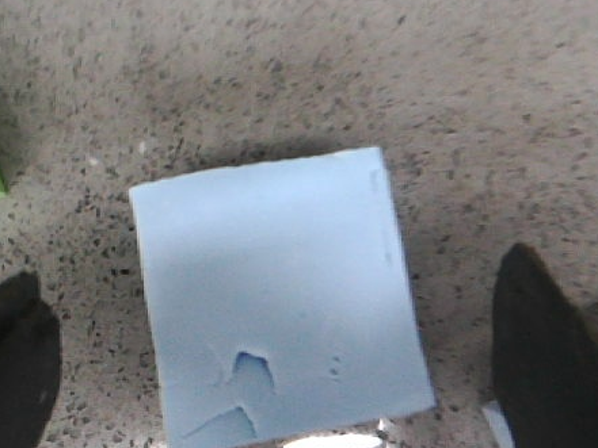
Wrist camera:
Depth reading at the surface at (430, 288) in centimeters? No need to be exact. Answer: 21
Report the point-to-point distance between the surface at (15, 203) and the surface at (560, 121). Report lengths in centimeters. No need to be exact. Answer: 18
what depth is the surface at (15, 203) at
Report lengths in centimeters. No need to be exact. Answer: 20
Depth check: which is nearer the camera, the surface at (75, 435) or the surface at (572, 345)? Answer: surface at (572, 345)
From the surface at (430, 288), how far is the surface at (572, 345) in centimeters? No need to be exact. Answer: 13
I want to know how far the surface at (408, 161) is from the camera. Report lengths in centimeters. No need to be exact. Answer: 22
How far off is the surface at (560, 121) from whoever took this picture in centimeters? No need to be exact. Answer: 22
